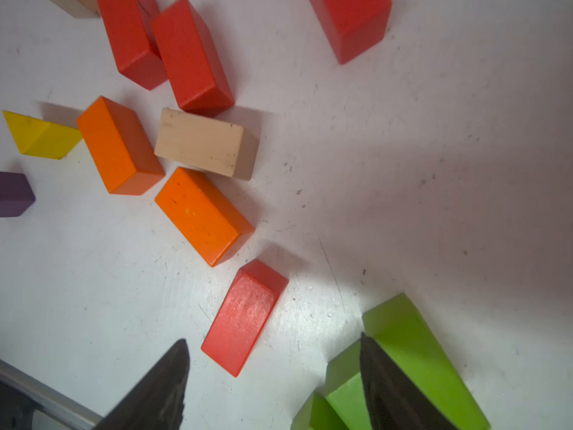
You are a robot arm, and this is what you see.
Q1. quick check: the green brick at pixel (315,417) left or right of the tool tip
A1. right

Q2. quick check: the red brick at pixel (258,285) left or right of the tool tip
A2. left

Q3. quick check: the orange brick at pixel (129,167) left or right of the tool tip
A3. left

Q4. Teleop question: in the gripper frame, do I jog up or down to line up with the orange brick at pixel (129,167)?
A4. up

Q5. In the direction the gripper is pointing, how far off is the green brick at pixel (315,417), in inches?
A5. 0.7 inches

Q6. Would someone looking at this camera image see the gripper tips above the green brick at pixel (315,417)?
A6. yes

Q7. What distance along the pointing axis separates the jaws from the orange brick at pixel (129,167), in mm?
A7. 98 millimetres

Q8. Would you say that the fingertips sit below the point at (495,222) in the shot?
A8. yes

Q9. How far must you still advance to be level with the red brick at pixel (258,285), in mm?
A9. 50 millimetres

